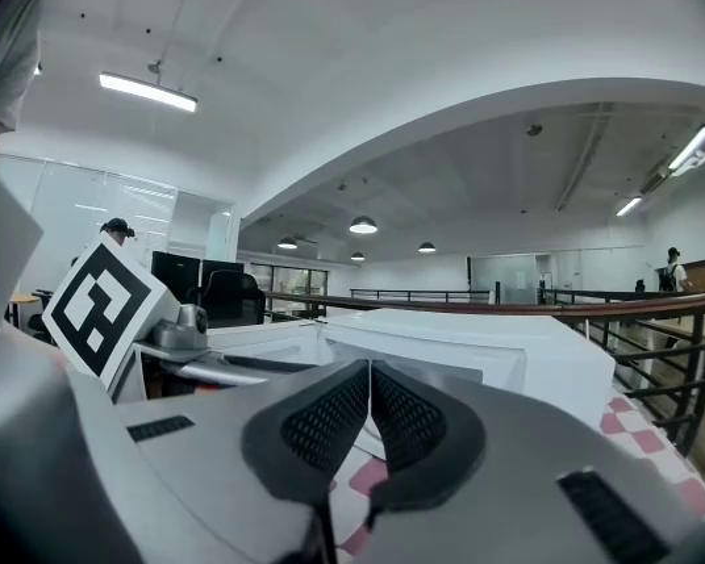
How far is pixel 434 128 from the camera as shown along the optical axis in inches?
40.94

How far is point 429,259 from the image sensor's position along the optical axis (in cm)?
576.1

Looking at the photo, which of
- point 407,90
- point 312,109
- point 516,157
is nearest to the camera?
point 407,90

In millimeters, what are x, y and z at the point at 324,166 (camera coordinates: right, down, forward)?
(-272, -1035, 1625)

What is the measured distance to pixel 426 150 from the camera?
2948 millimetres

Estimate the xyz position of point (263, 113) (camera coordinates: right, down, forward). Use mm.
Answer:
(-1453, -2570, 2396)

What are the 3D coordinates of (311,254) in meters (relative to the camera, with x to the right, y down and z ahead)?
(-1.259, -0.826, 5.957)

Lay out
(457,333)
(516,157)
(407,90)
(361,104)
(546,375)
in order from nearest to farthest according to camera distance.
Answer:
(546,375) < (457,333) < (407,90) < (361,104) < (516,157)

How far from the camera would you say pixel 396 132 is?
44.85 inches

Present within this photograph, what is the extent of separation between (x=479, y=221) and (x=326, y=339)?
6.209 metres

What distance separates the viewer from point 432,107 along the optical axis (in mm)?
928

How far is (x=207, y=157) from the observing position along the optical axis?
8.346ft

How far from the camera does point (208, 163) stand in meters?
2.582

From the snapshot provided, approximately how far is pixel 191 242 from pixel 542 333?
12.904ft

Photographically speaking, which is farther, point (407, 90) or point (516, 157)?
point (516, 157)

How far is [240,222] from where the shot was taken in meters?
3.046

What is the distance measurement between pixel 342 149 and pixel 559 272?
6356 mm

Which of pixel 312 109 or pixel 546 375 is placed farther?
pixel 312 109

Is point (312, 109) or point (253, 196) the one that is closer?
point (312, 109)

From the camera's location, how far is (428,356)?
24.9 cm

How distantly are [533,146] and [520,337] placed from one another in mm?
4229

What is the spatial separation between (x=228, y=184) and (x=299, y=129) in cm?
160.7

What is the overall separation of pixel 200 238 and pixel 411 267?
538.9 centimetres
